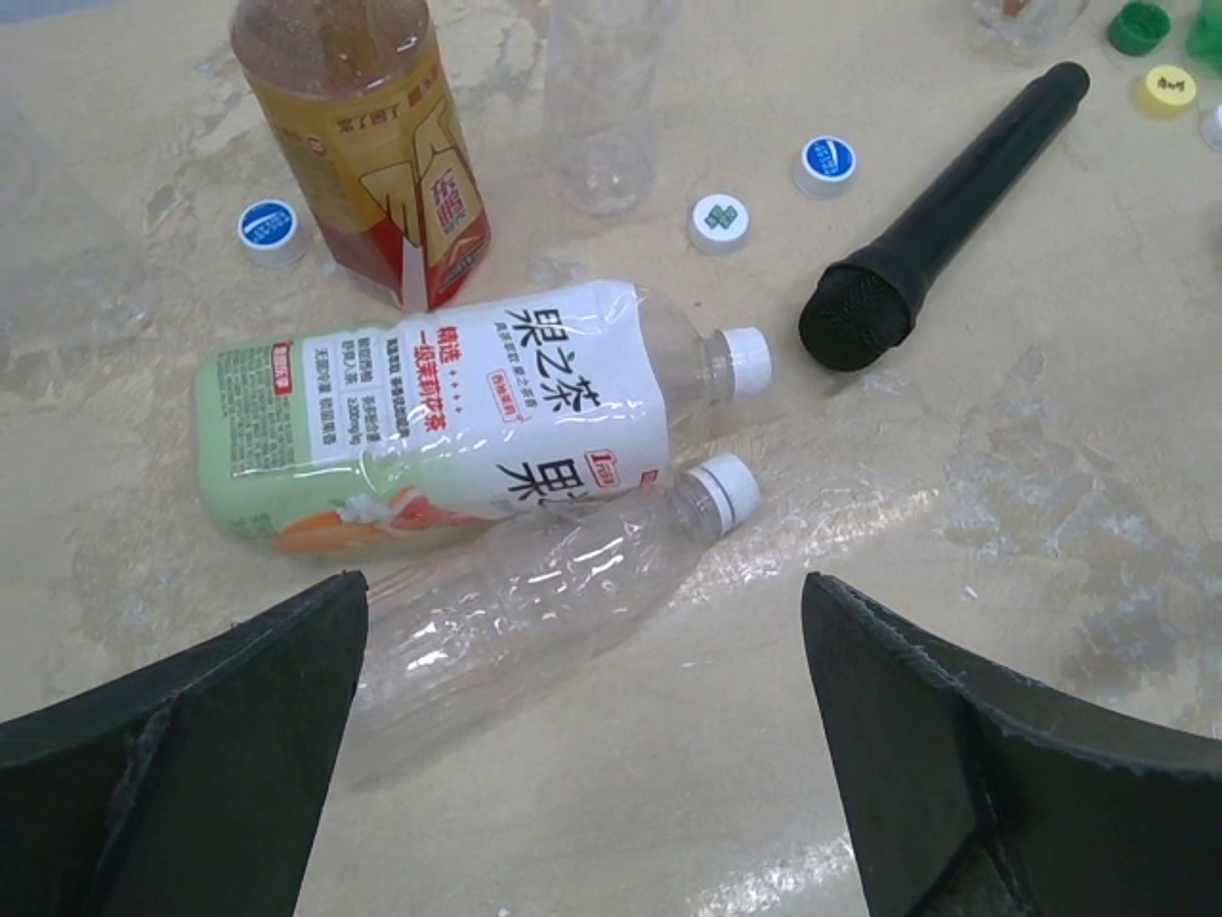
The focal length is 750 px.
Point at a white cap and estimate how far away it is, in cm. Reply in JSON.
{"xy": [745, 356], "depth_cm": 30.9}
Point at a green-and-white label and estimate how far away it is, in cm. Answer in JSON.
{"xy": [442, 409], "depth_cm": 27.1}
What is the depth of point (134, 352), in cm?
35.6
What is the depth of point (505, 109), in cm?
40.9
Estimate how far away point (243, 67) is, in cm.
24.1
